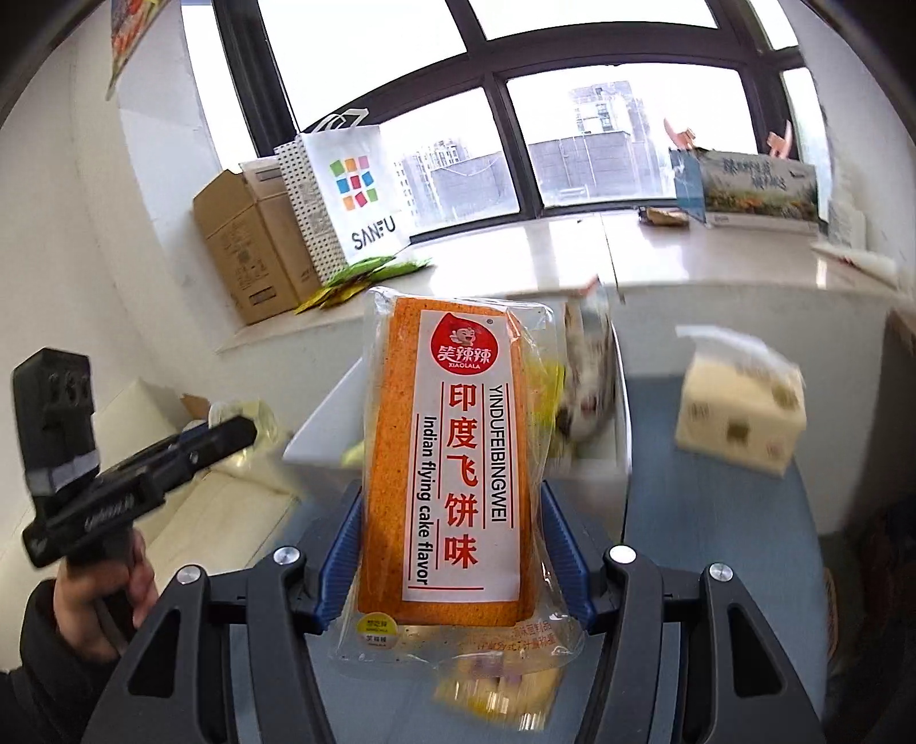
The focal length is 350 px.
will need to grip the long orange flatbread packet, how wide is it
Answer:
0.052m.
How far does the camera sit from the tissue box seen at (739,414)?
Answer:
0.238m.
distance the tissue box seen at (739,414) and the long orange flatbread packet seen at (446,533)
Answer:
0.294m.
